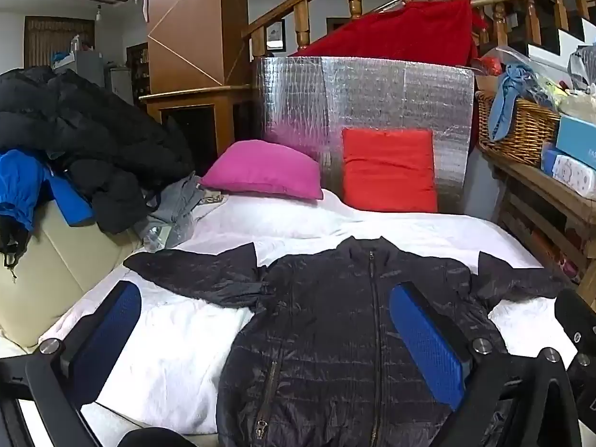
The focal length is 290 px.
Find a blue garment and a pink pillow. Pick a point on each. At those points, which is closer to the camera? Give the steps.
Blue garment: pixel (16, 168), depth: about 47.9 cm
Pink pillow: pixel (258, 166), depth: about 93.3 cm
Comparison: 47.9 < 93.3
Answer: blue garment
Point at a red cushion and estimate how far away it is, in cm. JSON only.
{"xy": [388, 166], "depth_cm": 109.7}
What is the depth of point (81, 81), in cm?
70.2
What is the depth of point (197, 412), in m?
0.36
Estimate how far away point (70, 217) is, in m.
0.63
